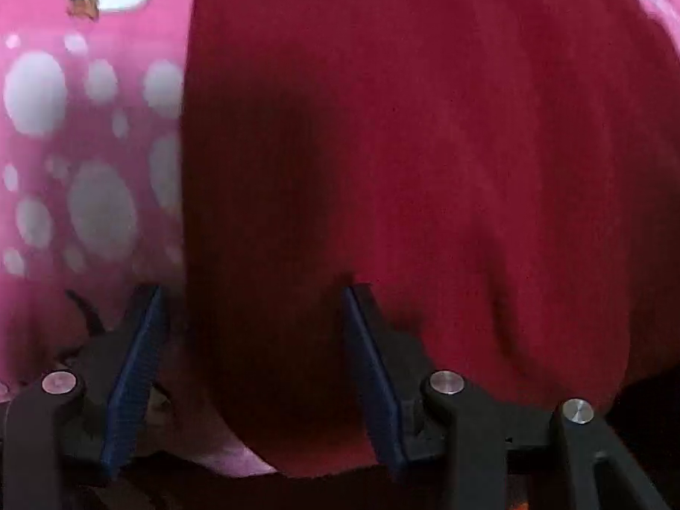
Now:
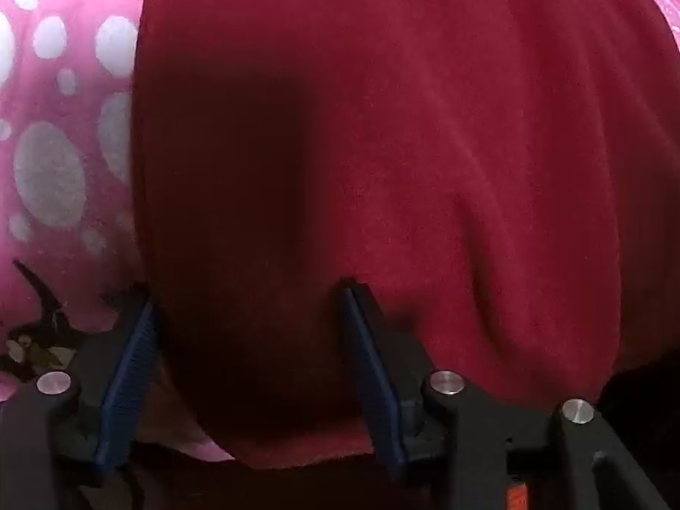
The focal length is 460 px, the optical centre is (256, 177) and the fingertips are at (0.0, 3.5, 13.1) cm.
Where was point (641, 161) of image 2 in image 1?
[649, 176]
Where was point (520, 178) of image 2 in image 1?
[529, 191]
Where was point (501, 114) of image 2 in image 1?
[511, 131]
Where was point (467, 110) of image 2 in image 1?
[478, 129]
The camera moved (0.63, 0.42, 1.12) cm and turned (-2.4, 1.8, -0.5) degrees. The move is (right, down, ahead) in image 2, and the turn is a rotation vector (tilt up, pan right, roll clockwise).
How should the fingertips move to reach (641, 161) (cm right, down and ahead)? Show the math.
In image 1: (649, 176)
Lens distortion: too large to triangulate
Estimated depth ≈ 16.1 cm
Right of the camera ≈ 18.3 cm
Down from the camera ≈ -0.8 cm
From the fingertips = (right, down, depth) - fingertips = (18.3, -0.8, 16.1) - (0.0, 3.5, 13.1) = (18.3, -4.3, 3.0) cm
Between the fingers? no
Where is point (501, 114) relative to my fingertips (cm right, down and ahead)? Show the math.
In image 1: (511, 131)
Lens distortion: too large to triangulate
Estimated depth ≈ 14.7 cm
Right of the camera ≈ 8.8 cm
Down from the camera ≈ -2.3 cm
From the fingertips = (right, down, depth) - fingertips = (8.8, -2.3, 14.7) - (0.0, 3.5, 13.1) = (8.8, -5.8, 1.6) cm
Between the fingers? no
